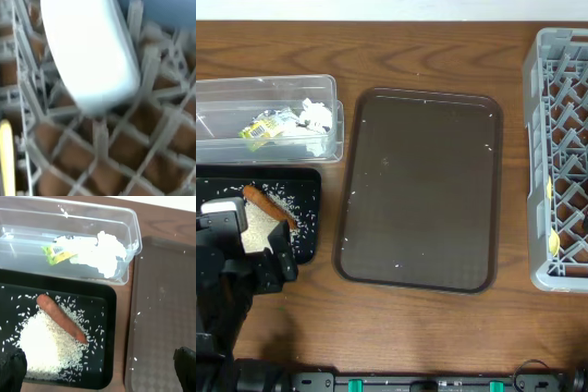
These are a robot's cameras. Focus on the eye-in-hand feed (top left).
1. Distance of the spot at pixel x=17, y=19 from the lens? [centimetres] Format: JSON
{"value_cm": 36.6}
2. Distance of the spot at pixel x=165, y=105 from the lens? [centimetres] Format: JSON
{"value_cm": 31.4}
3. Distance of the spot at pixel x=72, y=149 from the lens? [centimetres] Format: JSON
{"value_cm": 30.5}
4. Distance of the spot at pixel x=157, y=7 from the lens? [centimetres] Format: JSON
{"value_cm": 28.5}
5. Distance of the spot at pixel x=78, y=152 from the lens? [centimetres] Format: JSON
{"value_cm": 30.5}
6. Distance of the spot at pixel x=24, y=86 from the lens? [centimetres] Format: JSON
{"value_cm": 32.1}
